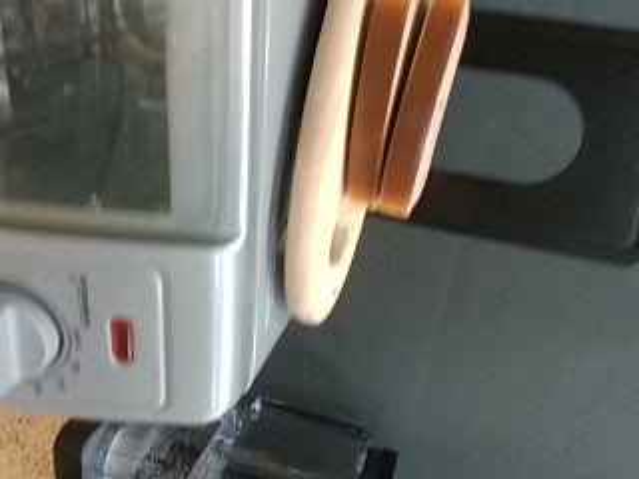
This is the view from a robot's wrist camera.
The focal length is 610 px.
camera-to-point at 386,406 distance (centimeters) = 62
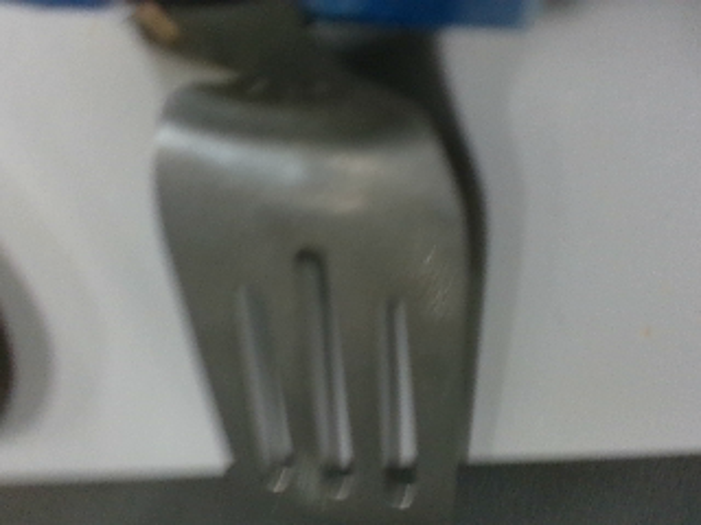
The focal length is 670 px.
camera-to-point at 599,375 distance (centimeters) = 10
